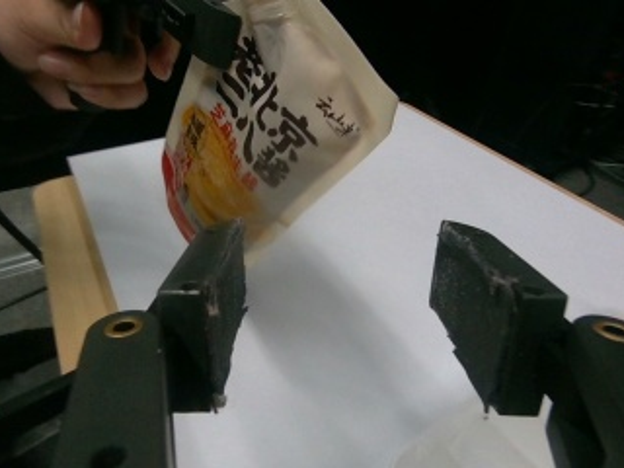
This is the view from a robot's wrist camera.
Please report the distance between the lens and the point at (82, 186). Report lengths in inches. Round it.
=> Depth: 19 in.
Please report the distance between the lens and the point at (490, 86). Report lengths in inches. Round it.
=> Depth: 64 in.
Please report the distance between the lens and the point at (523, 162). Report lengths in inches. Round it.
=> Depth: 66 in.
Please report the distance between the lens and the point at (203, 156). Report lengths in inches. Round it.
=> Depth: 8 in.
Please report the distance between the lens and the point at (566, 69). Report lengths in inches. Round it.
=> Depth: 56 in.
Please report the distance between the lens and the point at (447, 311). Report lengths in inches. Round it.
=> Depth: 4 in.
